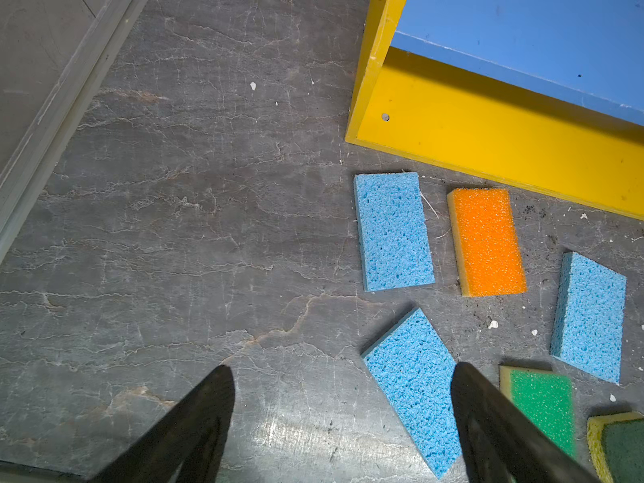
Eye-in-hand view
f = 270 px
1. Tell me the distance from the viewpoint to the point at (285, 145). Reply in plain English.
Maybe 31.1 centimeters.
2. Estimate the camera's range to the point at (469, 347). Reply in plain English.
It's roughly 28.6 centimeters from the lens.
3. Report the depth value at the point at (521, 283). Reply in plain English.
That's 28.3 centimeters.
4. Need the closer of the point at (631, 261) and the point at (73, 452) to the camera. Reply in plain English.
Closer: the point at (73, 452)
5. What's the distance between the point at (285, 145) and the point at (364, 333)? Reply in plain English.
Close to 21.3 centimeters.
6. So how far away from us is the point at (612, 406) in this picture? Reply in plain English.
It's about 28.7 centimeters away.
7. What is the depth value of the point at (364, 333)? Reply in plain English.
28.0 centimeters, roughly.
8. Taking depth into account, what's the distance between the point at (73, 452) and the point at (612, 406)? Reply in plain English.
approx 53.3 centimeters
